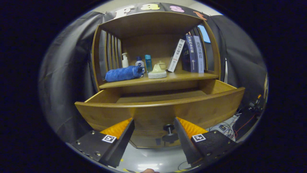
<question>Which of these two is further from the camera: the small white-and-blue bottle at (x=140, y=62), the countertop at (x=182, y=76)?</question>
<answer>The small white-and-blue bottle</answer>
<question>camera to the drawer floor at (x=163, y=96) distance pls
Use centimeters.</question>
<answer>42.3 centimeters</answer>
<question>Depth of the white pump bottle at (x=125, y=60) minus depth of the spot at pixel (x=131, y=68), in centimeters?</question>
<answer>16.3 centimeters</answer>
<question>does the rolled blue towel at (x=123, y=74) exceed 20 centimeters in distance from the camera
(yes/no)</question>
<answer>Yes</answer>
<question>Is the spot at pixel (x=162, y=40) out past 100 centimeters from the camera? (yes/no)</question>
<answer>No</answer>
